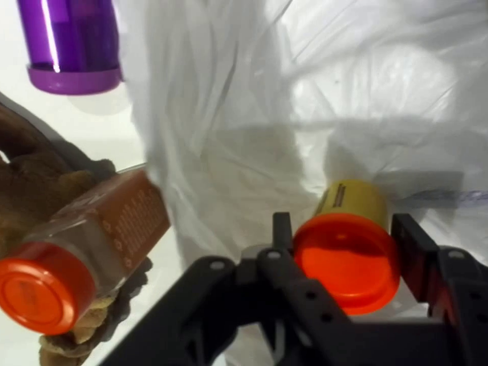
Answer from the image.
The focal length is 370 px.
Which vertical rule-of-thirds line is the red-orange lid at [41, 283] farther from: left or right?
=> right
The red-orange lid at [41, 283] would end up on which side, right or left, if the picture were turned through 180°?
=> right
